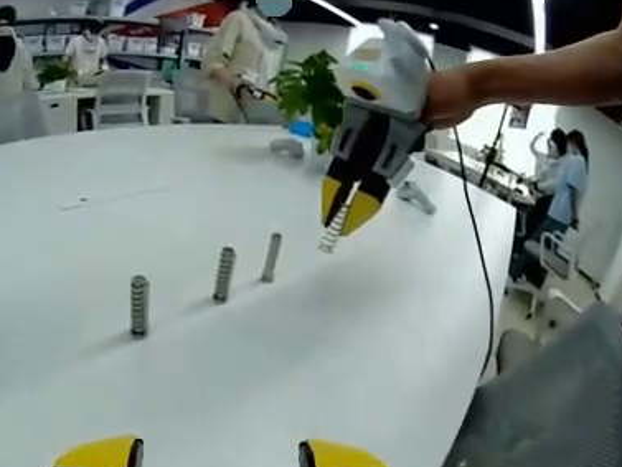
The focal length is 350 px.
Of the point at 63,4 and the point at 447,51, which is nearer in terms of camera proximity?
the point at 63,4

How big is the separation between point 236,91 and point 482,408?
1.59 meters

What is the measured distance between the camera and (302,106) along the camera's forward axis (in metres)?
0.91

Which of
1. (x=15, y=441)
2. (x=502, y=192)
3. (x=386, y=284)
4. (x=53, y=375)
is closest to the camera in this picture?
(x=15, y=441)

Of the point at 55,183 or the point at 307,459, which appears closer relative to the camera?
the point at 307,459

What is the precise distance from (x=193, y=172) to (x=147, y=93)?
2.60 meters

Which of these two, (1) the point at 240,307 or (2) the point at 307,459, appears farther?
(1) the point at 240,307

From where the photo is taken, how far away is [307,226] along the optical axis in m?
0.58

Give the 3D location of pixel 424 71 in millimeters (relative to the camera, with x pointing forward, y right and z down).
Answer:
(267, 104, -138)

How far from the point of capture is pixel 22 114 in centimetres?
87.3

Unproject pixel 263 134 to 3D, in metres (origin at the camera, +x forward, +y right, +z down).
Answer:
(1.357, -0.177, -0.399)

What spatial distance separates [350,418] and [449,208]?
920mm

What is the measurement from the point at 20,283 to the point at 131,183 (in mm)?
348

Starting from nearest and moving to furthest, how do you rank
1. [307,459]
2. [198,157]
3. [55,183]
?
[307,459] → [55,183] → [198,157]

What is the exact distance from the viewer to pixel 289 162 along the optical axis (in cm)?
99.6

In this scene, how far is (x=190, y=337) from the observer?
285 mm

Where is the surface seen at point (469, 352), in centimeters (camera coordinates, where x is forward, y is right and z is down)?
(38.4, 20.4, 13.5)

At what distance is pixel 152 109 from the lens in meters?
2.85

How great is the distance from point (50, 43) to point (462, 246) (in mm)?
5598

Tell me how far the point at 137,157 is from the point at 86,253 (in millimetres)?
473

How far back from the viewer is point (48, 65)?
2.47 metres

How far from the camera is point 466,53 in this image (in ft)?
15.17

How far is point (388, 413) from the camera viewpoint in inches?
10.61
